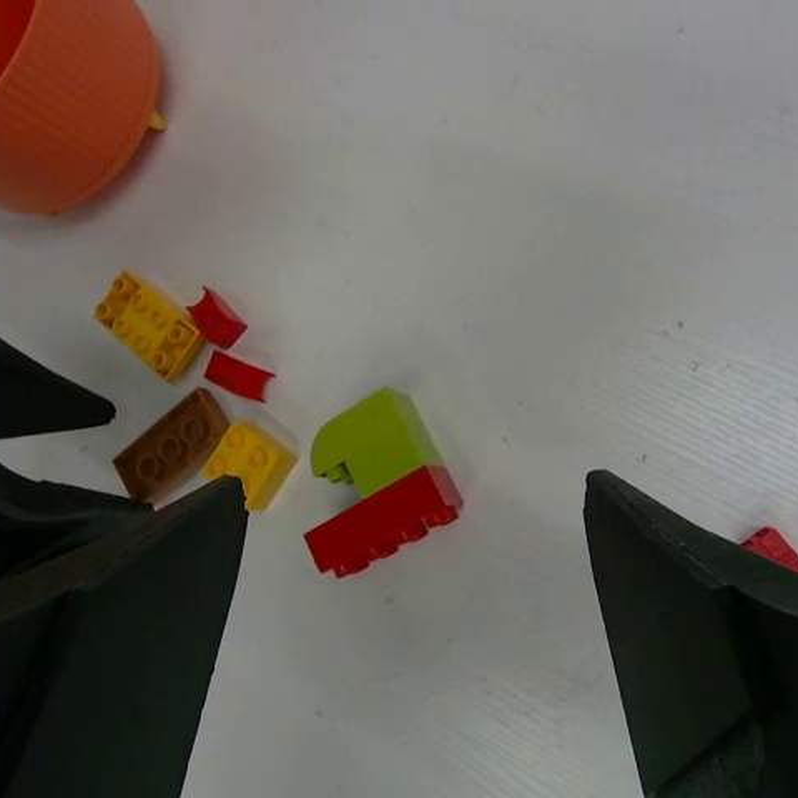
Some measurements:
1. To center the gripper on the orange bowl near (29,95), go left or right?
Left, judging by the image.
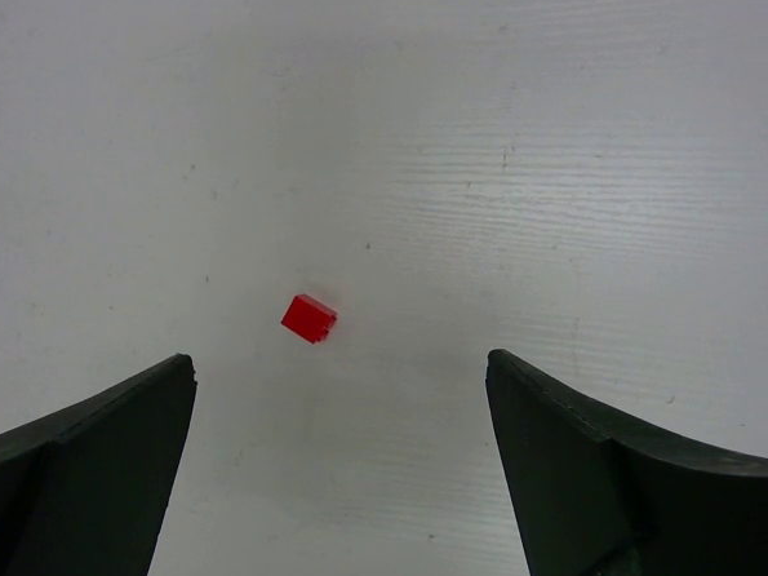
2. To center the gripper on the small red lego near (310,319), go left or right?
Left, judging by the image.
